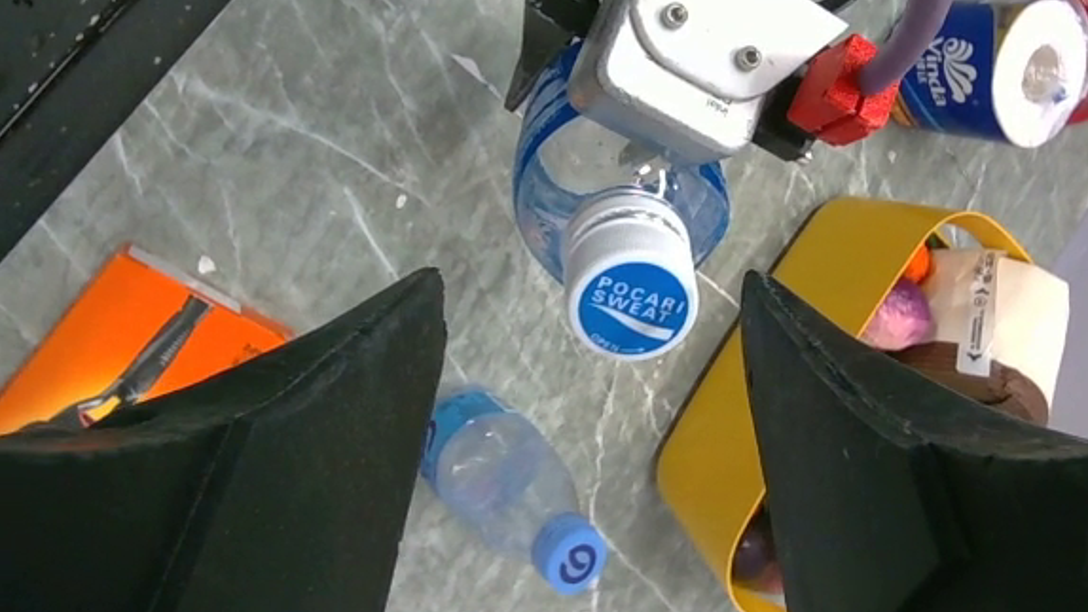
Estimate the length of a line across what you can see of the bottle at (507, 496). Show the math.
Physical size ≈ 5.5 cm
Edge pixels: (477, 529), (552, 449)
Size in pixels = √((552 − 477)² + (529 − 449)²) = 110 px
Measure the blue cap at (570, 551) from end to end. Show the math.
Physical size ≈ 3.1 cm
Edge pixels: (544, 578), (594, 528)
Size in pixels = √((594 − 544)² + (578 − 528)²) = 71 px
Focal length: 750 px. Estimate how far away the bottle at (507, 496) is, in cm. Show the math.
Distance from the camera = focal length × physical size ÷ size in pixels = 750 × 5.5 ÷ 110 = 37.5 cm
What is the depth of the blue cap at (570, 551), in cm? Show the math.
Distance from the camera = focal length × physical size ÷ size in pixels = 750 × 3.1 ÷ 71 = 32.7 cm
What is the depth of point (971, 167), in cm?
66.5
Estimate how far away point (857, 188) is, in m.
0.605
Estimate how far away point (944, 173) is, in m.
0.650
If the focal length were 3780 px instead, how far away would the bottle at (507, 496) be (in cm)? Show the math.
Distance from the camera = focal length × physical size ÷ size in pixels = 3780 × 5.5 ÷ 110 = 189.0 cm
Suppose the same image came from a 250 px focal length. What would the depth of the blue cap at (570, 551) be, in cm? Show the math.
Distance from the camera = focal length × physical size ÷ size in pixels = 250 × 3.1 ÷ 71 = 10.9 cm
